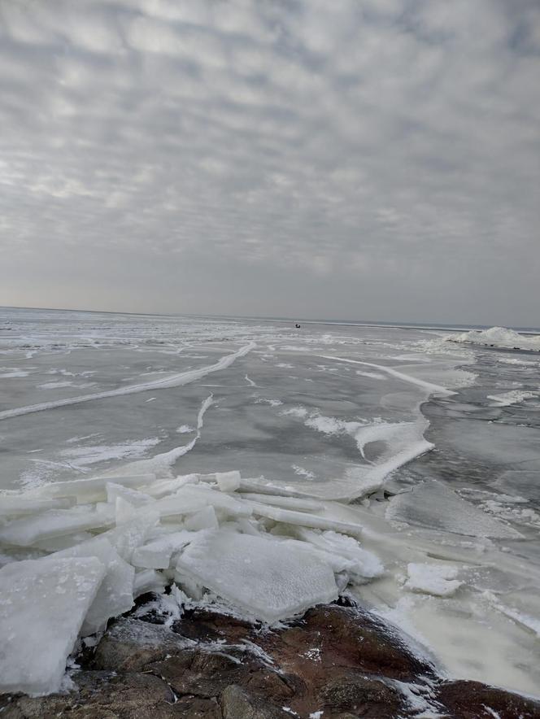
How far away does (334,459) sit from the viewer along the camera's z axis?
5758mm

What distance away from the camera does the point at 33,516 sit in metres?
3.04

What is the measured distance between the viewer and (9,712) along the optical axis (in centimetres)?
164

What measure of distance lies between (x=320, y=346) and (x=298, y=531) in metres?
23.2

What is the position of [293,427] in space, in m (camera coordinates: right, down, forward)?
(0.41, 1.15, 7.29)

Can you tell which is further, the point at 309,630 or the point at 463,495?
the point at 463,495

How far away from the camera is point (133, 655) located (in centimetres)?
204

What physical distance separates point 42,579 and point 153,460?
9.74 ft

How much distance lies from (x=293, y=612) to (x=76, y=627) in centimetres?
118

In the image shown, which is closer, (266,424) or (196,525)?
(196,525)

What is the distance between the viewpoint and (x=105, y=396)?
30.1 ft

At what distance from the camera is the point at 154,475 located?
425 cm

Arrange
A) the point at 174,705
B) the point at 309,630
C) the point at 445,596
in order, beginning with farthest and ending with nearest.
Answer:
the point at 445,596 > the point at 309,630 > the point at 174,705

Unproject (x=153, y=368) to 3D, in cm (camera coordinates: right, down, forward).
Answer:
(-371, 27, 1368)

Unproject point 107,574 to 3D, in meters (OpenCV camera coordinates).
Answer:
(-0.93, 1.24, 2.48)

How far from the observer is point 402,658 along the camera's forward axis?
222cm

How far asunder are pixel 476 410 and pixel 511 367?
11.8 meters

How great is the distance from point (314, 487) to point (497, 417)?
5.56 meters

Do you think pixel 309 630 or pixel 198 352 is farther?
pixel 198 352

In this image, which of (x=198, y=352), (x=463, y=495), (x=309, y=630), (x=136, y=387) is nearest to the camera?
(x=309, y=630)

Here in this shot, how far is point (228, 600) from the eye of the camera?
254 centimetres

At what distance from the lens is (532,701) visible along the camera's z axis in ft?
6.41

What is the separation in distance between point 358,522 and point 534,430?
535 cm
